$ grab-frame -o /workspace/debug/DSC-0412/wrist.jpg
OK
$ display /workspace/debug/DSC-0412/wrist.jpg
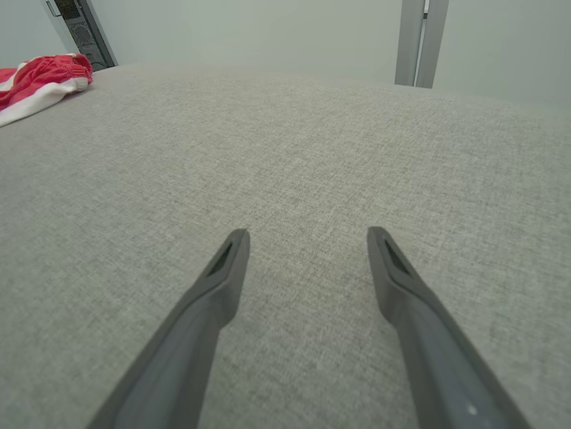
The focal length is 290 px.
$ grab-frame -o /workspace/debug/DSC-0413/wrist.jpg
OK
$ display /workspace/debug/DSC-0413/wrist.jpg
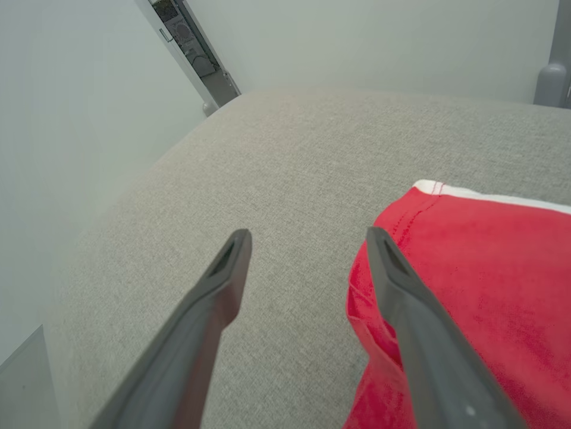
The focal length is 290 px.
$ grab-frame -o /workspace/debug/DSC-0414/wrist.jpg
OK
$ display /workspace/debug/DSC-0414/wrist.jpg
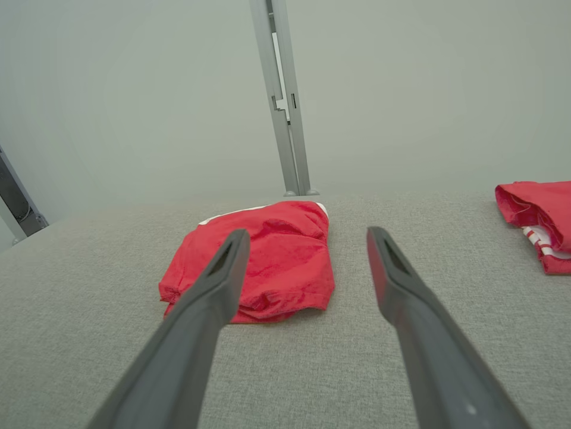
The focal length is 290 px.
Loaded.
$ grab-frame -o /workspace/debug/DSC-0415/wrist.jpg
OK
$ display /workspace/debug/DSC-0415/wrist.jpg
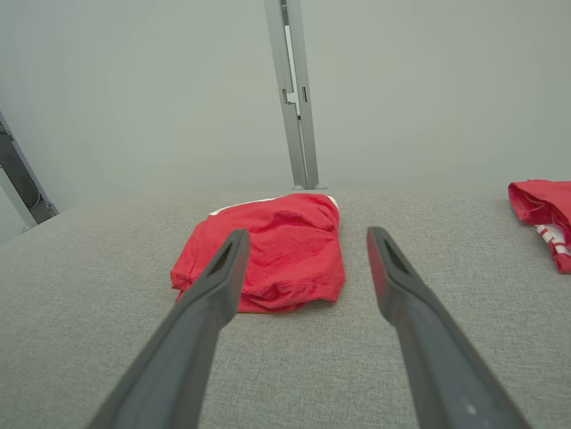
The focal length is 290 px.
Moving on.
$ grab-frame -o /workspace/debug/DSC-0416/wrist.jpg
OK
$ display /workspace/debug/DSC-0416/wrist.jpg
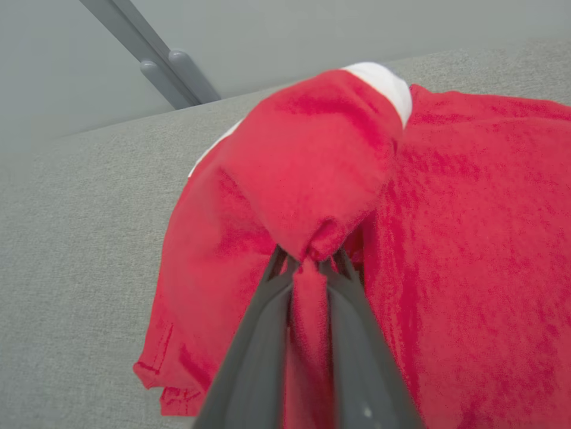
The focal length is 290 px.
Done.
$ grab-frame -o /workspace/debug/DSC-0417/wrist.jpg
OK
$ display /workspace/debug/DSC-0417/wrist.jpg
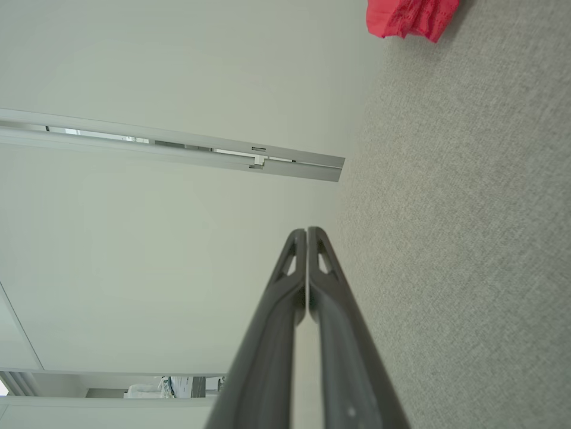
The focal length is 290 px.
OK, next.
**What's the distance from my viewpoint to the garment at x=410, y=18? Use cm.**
19.6

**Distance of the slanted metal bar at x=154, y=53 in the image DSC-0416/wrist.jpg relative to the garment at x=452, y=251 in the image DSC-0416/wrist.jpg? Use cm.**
61.6

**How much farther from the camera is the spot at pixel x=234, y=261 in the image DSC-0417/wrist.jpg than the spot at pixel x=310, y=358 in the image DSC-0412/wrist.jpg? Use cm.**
88.0

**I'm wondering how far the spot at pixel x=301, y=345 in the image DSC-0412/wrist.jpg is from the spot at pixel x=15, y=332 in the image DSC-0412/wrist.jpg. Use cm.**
11.5

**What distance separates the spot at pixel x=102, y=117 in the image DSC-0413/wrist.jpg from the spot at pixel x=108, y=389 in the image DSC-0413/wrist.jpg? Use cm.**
74.7

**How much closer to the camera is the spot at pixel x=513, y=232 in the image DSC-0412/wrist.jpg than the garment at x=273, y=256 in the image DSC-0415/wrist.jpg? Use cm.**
17.8

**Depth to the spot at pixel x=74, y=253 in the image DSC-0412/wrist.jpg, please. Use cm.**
14.2

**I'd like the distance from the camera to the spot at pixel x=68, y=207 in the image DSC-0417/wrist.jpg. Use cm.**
81.9

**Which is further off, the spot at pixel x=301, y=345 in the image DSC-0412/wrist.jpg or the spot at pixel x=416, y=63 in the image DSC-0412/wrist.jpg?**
spot at pixel x=416, y=63 in the image DSC-0412/wrist.jpg

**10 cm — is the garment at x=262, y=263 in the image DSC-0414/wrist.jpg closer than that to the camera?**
no

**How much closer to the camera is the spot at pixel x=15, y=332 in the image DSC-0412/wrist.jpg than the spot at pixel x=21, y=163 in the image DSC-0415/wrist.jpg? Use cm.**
100.0

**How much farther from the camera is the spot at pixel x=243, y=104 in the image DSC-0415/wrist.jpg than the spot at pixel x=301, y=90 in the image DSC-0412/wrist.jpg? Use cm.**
52.9

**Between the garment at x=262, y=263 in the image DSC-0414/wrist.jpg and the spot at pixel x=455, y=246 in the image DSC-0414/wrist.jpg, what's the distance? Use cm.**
20.7

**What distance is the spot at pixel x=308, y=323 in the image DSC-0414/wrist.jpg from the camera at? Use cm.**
25.5

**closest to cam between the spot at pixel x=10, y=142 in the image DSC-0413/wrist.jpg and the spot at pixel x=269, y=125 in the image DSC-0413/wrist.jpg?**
spot at pixel x=269, y=125 in the image DSC-0413/wrist.jpg

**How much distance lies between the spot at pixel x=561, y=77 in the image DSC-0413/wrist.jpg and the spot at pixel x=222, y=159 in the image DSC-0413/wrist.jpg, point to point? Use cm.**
54.7

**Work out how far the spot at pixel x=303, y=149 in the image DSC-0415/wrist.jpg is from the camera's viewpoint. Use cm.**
80.6

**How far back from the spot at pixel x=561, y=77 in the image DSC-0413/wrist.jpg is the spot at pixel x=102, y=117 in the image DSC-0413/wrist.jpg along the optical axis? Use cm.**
34.7

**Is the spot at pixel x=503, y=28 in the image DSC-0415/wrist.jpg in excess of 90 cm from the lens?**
no

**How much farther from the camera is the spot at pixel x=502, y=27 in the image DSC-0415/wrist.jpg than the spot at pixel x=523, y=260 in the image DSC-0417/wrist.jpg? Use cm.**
41.4

